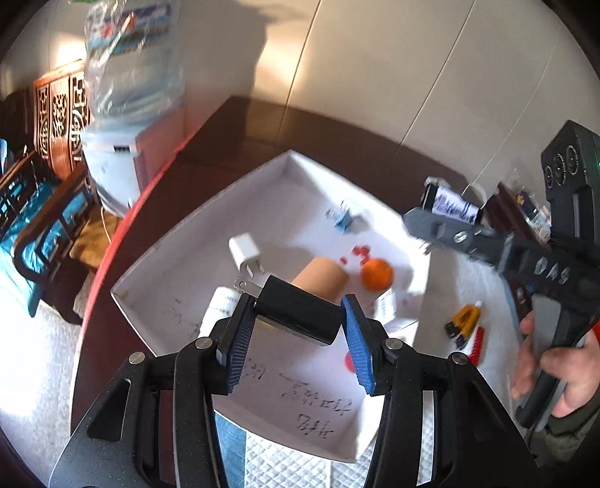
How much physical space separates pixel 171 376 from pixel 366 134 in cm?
67.2

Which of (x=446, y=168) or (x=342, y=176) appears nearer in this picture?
(x=342, y=176)

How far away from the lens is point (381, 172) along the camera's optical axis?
453 millimetres

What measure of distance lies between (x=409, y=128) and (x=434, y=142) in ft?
0.36

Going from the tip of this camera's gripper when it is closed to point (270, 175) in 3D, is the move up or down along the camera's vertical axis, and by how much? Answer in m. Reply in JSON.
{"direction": "up", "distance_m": 0.134}

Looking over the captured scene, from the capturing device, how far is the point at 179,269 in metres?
0.22

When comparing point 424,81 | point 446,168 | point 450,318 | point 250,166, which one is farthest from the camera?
point 446,168

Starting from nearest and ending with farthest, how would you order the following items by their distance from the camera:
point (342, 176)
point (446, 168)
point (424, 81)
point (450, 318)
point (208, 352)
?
point (208, 352) < point (450, 318) < point (342, 176) < point (424, 81) < point (446, 168)

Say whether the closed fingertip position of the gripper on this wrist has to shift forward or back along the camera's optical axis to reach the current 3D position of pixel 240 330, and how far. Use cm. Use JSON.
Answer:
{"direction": "back", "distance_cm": 4.5}

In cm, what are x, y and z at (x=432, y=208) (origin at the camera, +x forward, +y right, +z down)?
(35.3, 23.7, -6.5)

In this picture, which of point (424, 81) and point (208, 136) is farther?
point (424, 81)

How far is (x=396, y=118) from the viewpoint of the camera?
590 mm

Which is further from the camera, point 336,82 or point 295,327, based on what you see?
point 336,82

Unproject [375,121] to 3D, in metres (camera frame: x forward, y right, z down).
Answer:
(0.611, 0.242, -0.381)

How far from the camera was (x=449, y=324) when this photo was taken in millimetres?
257

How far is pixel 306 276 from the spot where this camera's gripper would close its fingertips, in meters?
0.07

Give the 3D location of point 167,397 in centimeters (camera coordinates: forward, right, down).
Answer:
(14.4, -11.2, 13.1)

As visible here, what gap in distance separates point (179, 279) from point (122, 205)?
580 millimetres

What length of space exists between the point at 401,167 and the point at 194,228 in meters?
0.49

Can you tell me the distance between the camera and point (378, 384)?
6.5 centimetres

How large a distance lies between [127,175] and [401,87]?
80.7cm

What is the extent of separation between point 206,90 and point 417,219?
71.5 centimetres

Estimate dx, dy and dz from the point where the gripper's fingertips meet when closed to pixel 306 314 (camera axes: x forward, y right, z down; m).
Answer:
(-0.025, 0.004, -0.002)

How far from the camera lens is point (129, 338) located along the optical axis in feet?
0.54

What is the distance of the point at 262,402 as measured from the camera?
0.542 ft

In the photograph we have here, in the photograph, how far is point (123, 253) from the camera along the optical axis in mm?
209

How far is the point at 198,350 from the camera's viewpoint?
0.07 metres
